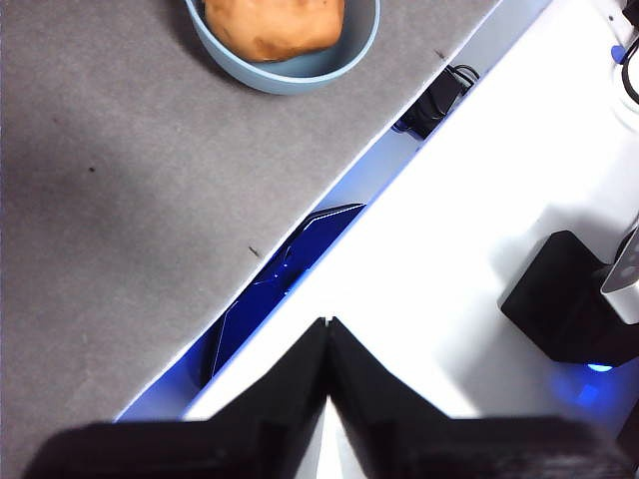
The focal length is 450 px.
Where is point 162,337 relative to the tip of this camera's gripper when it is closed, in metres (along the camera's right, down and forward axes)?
(-0.098, 0.028, 0.146)

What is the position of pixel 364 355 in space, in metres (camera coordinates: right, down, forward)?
(0.009, 0.026, 0.103)

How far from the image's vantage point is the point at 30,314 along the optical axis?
25.1 cm

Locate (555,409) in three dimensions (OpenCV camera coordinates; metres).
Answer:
(0.171, 0.127, 0.341)

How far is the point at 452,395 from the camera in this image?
31.9 cm

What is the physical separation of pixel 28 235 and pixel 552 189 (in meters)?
0.373

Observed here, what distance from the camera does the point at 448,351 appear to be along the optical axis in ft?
1.058

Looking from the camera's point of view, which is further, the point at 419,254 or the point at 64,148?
the point at 419,254

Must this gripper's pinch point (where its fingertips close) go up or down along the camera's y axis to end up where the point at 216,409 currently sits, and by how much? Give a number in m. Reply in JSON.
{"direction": "down", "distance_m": 0.072}

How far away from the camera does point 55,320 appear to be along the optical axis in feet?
0.834

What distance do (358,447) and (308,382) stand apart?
16 mm

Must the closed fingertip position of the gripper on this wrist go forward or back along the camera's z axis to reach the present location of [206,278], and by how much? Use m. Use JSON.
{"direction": "forward", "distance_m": 0.158}

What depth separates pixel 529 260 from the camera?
1.161ft

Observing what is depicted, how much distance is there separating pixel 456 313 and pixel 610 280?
0.103m

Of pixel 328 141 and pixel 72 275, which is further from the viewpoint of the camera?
pixel 328 141

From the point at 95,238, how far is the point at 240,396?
219 mm

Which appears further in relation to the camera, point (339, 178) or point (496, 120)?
point (496, 120)

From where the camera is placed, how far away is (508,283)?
0.345 meters

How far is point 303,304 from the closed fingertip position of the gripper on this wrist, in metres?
0.176

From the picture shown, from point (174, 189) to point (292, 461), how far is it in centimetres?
23.6

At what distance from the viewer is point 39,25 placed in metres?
0.276

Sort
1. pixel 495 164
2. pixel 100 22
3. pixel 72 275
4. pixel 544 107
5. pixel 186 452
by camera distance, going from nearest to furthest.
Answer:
pixel 186 452, pixel 72 275, pixel 100 22, pixel 495 164, pixel 544 107

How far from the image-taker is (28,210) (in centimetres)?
25.9

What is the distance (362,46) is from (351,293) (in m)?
0.159

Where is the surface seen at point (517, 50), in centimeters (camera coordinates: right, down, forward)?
(16.2, -16.2, 38.8)

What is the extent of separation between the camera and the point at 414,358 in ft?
1.032

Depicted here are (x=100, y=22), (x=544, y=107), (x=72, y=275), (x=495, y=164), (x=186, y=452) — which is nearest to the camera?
(x=186, y=452)
